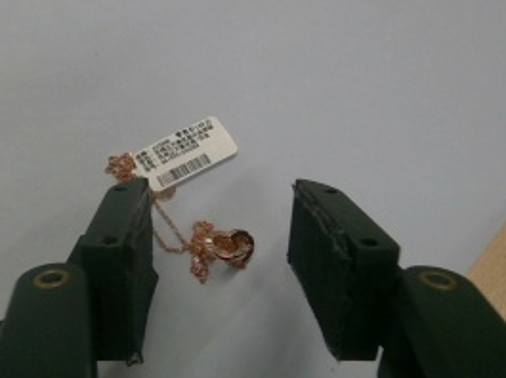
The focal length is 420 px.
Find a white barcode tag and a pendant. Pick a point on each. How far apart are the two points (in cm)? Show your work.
White barcode tag: pixel (188, 155), depth ~ 12.6 cm
Pendant: pixel (222, 249), depth ~ 11.7 cm
Difference in the image plane ~ 3.0 cm
Depth difference = 12.6 - 11.7 = 0.9 cm
Distance = sqrt(difference in the image plane**2 + depth difference**2) = sqrt(3.0**2 + 0.9**2) = 3.1 cm
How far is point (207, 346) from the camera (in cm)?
10.9
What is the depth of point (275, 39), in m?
0.15
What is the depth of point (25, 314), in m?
0.06
